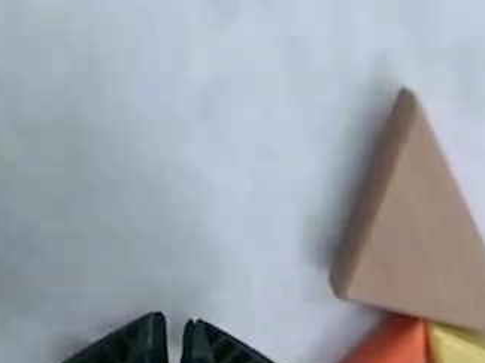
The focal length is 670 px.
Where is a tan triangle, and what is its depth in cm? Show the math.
Location: (423, 232)
Endpoints: (330, 275), (468, 212)
Size in the image = sqrt((468 - 330)**2 + (275 - 212)**2) = 152 px
Real size ~ 2.5 cm
Distance = focal length * real size / size in the image = 670 * 2.5 / 152 = 11.0 cm
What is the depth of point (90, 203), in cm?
11.5
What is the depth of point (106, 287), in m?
0.122
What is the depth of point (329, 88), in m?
0.105
